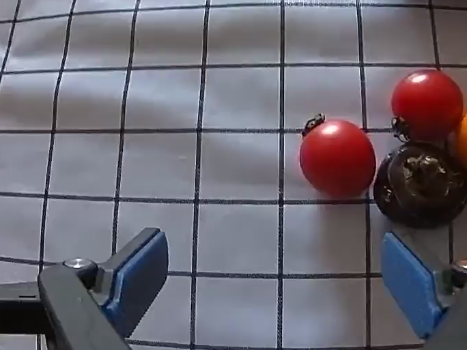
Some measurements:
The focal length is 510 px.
Which horizontal direction in the frame leads the dark fruit at [420, 187] to the small red tomato at [336, 159]?

Left.

With an aperture of 15mm, is the gripper too narrow for the small red tomato at [336, 159]? True or false?

True.

